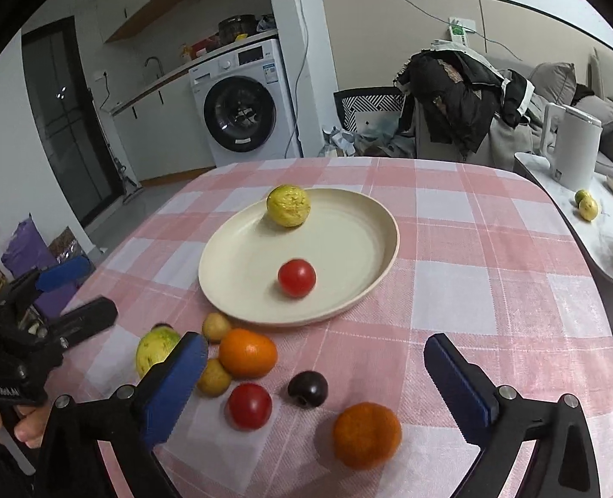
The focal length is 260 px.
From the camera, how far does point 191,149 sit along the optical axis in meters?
1.783

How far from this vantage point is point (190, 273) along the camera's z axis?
28.6 centimetres

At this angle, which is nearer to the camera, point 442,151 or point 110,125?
point 442,151

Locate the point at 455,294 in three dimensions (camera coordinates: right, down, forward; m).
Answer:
(0.126, 0.037, 0.194)

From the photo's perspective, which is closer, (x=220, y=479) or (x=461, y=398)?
(x=461, y=398)

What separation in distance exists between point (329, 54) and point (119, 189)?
2.094 meters

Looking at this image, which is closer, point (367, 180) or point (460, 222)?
point (460, 222)

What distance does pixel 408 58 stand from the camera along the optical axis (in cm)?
139.2

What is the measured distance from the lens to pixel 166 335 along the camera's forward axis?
14.6 cm

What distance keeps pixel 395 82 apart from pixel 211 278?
123.7cm

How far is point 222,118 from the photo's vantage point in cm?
137.8

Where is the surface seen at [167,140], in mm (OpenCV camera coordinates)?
(-1115, -880, 1779)

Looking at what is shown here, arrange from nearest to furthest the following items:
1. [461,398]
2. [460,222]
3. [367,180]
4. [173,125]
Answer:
1. [461,398]
2. [460,222]
3. [367,180]
4. [173,125]

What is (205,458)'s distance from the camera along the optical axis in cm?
12.6

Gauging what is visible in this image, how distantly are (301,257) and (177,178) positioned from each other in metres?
2.156

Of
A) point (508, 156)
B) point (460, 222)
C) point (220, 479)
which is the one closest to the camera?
point (220, 479)

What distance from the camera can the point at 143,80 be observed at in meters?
1.899

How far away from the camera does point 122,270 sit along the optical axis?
325 mm

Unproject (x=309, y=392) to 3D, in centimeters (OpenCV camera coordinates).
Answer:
(0.1, 8.0, 13.1)

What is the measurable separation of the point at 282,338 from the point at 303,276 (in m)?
0.054

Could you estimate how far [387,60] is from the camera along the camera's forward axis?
1.456m

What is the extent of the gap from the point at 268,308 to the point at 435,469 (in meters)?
0.180

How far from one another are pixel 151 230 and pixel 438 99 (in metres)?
1.050
